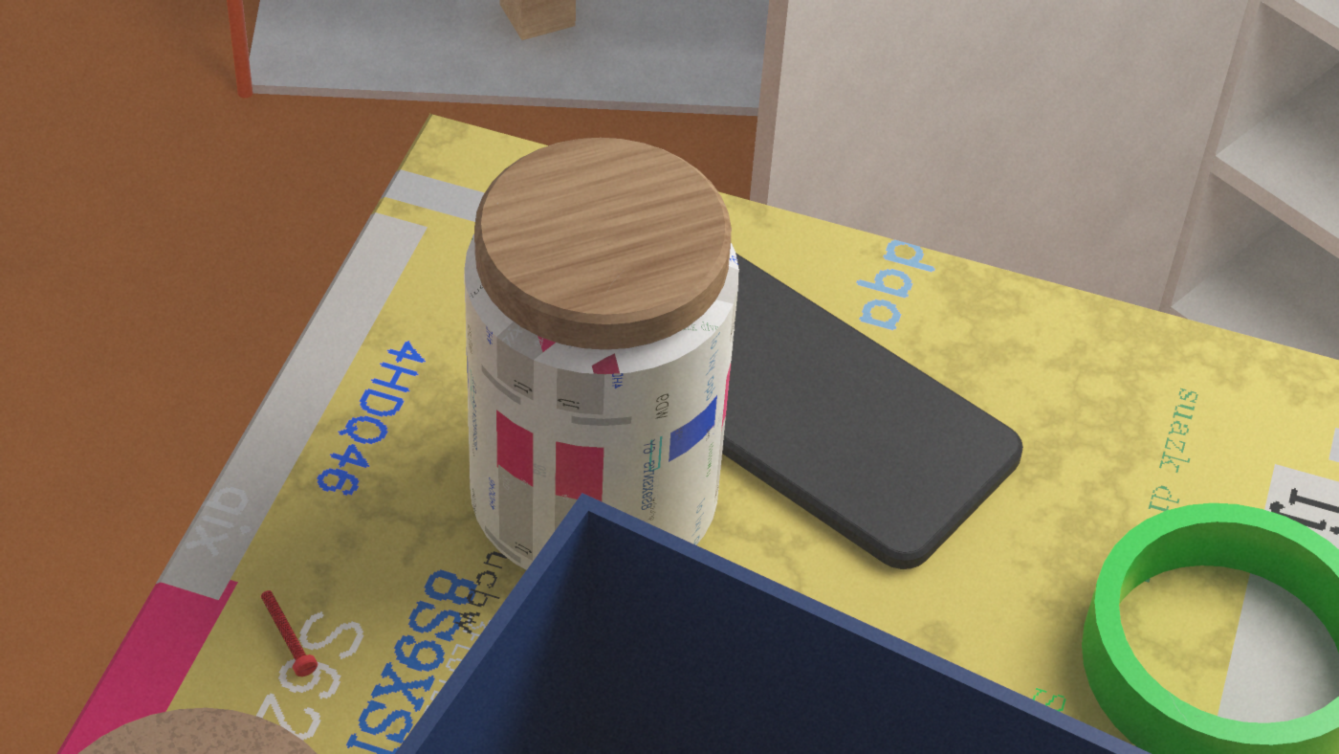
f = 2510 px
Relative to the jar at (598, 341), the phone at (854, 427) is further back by 13.1cm.
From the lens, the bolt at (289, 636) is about 78.4cm away.
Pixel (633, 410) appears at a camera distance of 73.5cm.
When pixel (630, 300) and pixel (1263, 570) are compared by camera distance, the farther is pixel (1263, 570).
